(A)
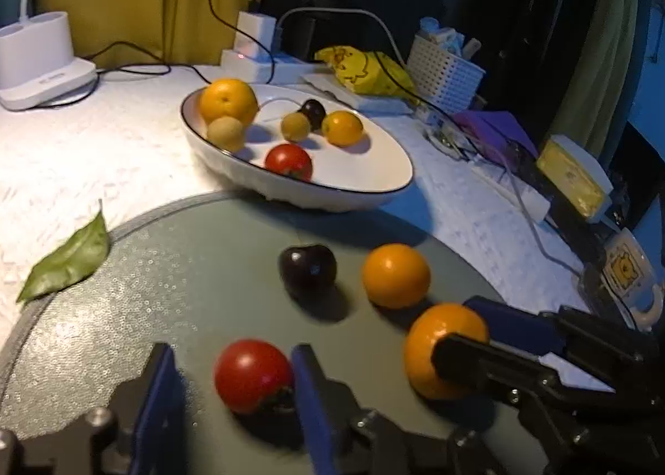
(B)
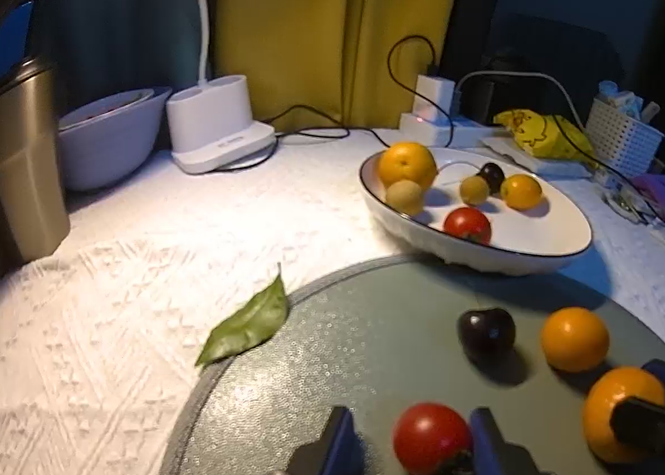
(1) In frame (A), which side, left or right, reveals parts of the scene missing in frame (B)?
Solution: right
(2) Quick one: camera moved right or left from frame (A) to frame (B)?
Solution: left
